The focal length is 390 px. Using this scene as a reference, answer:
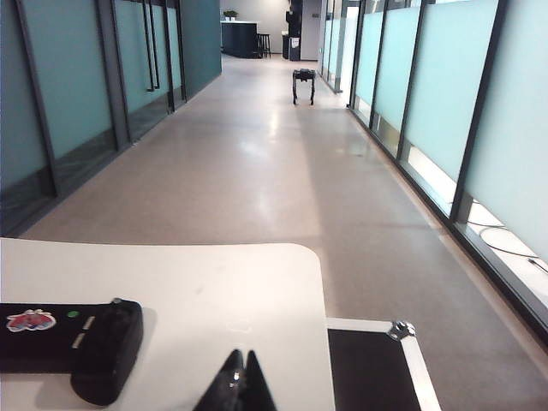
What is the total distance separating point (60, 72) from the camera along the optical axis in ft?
7.676

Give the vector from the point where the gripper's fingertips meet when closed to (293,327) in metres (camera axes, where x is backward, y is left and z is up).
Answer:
(-0.346, -0.025, -0.103)

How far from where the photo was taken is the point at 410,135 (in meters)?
2.873

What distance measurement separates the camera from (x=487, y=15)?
6.140 ft

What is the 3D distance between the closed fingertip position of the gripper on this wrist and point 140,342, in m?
0.354

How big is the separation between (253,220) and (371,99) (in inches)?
95.39

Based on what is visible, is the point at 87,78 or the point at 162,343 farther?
the point at 87,78

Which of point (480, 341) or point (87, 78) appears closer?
point (480, 341)

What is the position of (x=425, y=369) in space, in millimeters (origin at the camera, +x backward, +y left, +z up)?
(-625, -233, -264)

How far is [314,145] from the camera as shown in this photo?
3.612 m

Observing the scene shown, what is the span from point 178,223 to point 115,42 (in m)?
1.785

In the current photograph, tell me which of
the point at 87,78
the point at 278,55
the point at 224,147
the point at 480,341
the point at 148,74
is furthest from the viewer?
the point at 278,55

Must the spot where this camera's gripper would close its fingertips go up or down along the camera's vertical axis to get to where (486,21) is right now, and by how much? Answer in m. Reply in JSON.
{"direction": "up", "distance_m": 0.915}

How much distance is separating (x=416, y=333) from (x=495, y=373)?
0.267 meters

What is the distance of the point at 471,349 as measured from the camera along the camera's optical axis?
1358 millimetres

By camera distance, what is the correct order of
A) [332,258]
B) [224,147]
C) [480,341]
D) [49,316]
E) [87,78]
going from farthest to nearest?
[224,147] → [87,78] → [332,258] → [480,341] → [49,316]

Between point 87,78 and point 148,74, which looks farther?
point 148,74

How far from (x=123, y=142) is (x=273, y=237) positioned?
193.7 cm

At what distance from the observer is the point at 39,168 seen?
2.176 metres

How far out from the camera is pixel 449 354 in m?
1.334

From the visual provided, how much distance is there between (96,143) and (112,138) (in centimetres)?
27.6

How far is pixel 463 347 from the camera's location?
1.365 m

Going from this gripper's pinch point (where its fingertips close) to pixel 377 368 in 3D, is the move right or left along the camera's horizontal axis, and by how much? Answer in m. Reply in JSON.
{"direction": "right", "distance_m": 0.167}

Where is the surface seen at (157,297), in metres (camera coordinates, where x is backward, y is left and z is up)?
(-0.483, 0.151, -0.116)

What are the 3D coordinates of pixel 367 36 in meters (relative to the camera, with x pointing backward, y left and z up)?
(-4.243, -0.963, 1.821)

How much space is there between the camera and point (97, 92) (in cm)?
281.8

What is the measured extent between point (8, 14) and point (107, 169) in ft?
4.080
